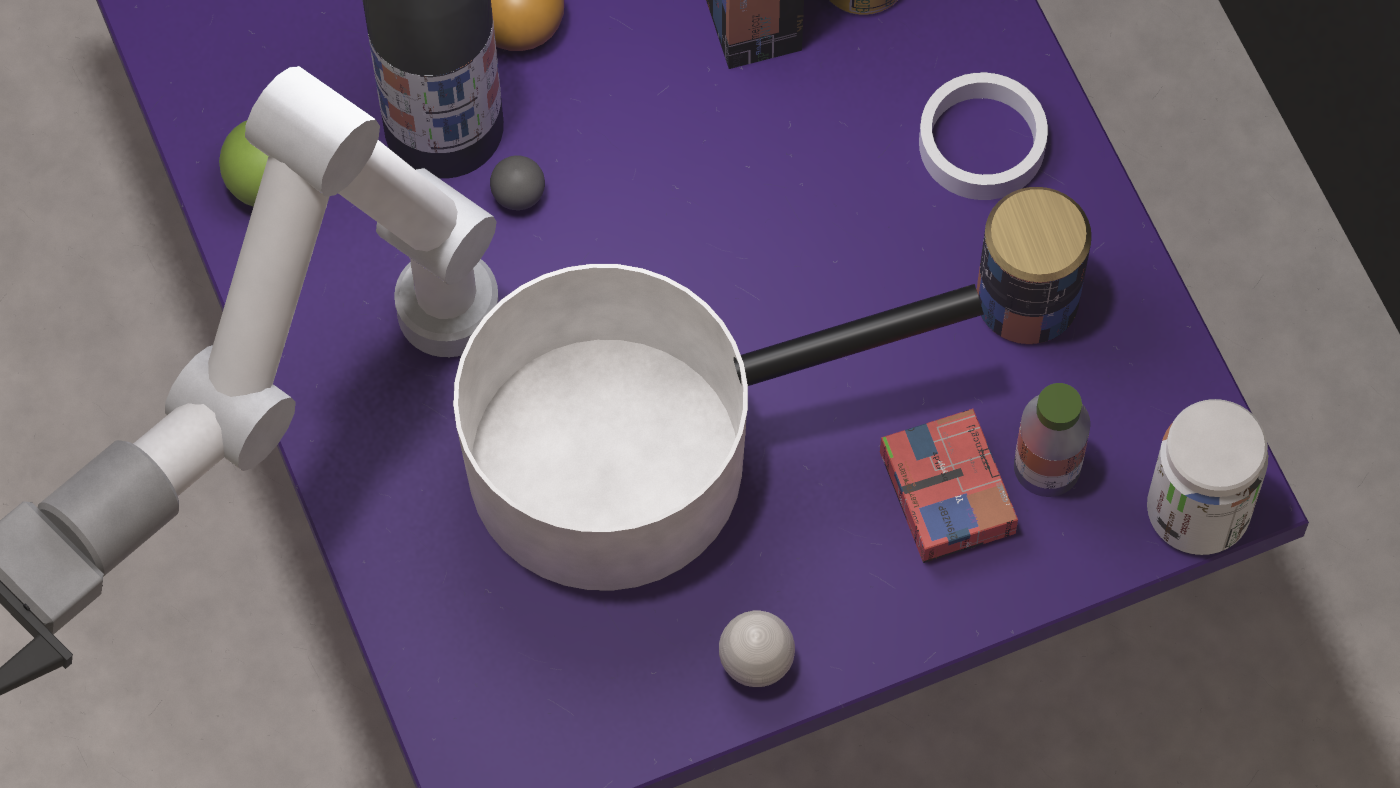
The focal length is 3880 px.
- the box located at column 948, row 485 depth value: 2.70 m.
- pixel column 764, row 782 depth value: 3.28 m.
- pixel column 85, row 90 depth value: 3.55 m.
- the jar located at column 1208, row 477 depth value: 2.61 m.
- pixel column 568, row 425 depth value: 2.75 m.
